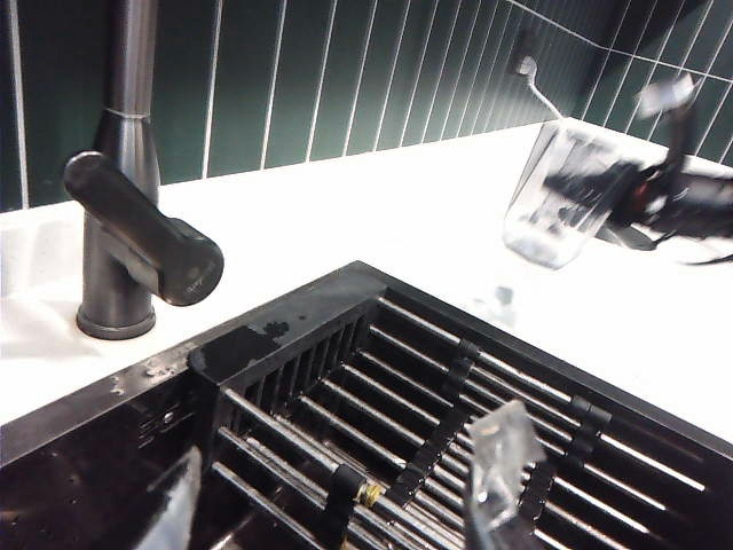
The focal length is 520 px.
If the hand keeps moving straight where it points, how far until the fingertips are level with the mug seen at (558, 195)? about 315 mm
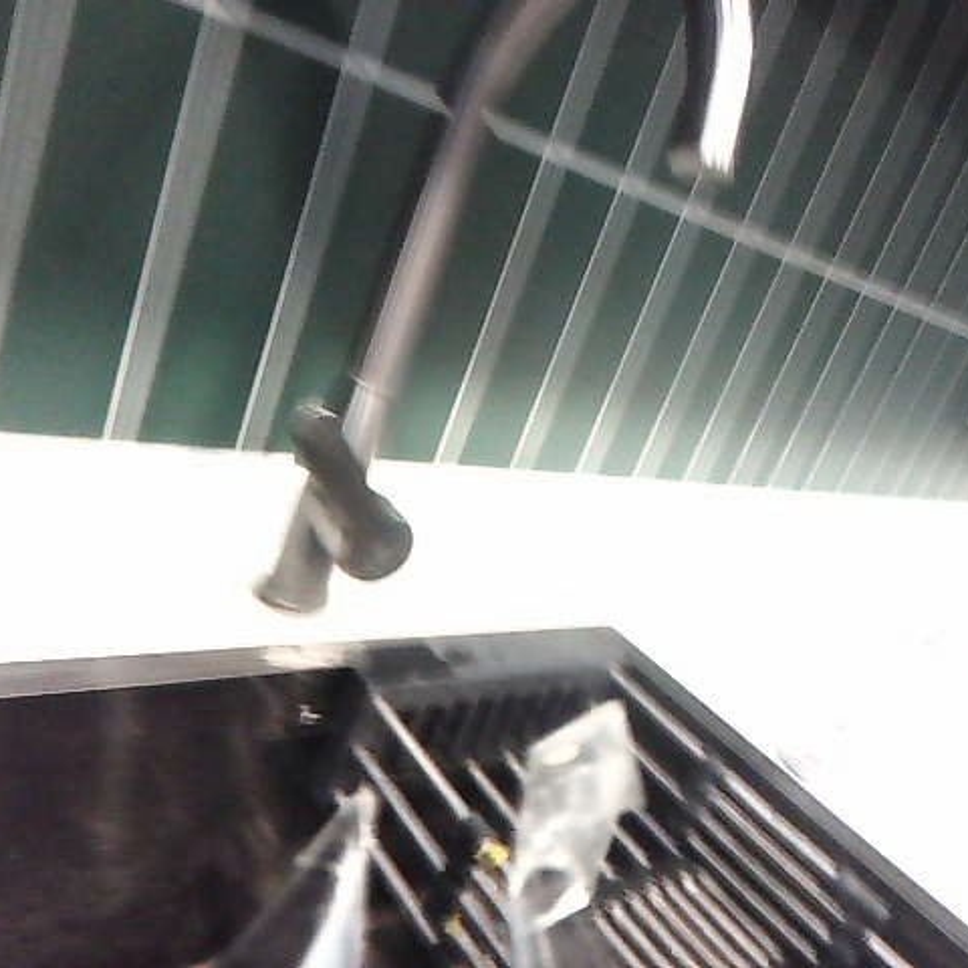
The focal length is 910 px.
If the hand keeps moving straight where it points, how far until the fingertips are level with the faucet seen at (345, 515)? about 317 mm
